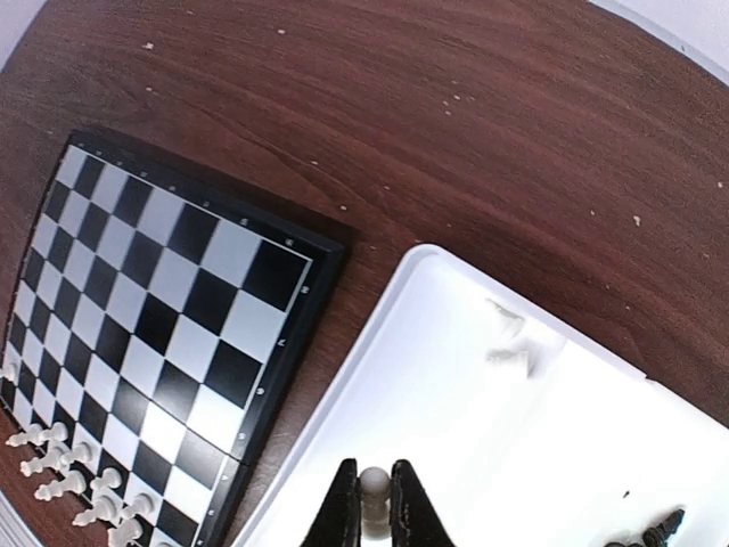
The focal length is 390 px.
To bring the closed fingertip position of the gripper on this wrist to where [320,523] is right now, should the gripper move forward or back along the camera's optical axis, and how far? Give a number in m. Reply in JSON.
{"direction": "back", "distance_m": 0.029}

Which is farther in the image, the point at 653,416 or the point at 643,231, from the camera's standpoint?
the point at 643,231

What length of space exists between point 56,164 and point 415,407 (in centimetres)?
35.1

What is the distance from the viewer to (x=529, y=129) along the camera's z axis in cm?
21.5

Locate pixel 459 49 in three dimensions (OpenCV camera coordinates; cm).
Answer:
(6.0, -14.9, 22.7)

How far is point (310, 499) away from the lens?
20.6 cm

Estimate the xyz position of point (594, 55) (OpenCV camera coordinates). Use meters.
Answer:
(0.159, -0.153, 0.214)

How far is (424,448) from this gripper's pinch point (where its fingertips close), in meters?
0.12

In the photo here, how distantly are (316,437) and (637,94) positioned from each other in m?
0.30

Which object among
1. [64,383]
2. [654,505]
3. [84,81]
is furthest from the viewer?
[84,81]

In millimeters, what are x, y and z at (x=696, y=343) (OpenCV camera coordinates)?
(209, 47, 184)

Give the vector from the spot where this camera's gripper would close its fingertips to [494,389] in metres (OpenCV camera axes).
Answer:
(0.067, 0.011, 0.106)

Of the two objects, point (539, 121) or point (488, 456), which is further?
point (539, 121)

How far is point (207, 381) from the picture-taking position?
0.690ft

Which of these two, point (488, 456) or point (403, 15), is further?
point (403, 15)

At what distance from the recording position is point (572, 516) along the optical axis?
180mm

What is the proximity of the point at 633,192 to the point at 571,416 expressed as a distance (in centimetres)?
14.2

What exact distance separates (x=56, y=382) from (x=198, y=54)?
290 millimetres

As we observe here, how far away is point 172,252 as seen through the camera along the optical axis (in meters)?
0.22

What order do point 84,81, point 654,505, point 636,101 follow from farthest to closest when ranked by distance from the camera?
point 84,81 > point 636,101 > point 654,505

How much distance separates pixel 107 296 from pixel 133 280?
0.03 m

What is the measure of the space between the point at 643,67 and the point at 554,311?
19.6cm

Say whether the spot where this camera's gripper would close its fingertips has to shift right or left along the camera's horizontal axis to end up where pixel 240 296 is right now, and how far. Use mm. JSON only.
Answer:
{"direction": "left", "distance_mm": 76}

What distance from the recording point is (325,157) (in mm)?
232

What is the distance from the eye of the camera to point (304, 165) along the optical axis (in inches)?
9.18

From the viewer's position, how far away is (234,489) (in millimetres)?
203

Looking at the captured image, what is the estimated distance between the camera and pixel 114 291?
0.746ft
